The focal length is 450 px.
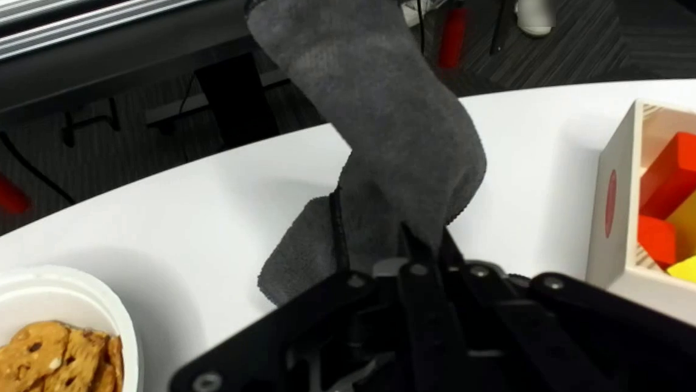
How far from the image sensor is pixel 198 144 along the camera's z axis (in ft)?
4.754

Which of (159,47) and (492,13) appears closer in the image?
(159,47)

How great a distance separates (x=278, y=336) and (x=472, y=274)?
2.31 inches

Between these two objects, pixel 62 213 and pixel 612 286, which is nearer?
pixel 612 286

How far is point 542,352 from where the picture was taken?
0.088m

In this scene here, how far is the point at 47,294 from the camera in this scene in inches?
10.28

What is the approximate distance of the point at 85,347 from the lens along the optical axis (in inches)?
10.00

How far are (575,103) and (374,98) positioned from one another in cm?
29.8

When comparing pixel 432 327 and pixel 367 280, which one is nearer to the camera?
pixel 432 327

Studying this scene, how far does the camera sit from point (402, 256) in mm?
148

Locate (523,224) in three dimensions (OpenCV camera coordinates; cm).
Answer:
(12.5, 2.0, 32.1)

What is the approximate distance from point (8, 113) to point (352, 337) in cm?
28.9

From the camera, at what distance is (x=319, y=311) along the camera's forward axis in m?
0.106

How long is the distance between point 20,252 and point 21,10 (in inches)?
6.95

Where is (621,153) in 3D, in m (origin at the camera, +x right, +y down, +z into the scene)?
(0.177, -0.027, 0.295)

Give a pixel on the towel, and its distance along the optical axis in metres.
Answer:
(372, 84), 0.146 metres

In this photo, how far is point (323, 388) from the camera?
0.364ft

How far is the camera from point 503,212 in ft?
1.074

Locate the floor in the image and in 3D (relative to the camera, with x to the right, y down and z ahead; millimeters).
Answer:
(646, 47), at (977, -484, 1491)
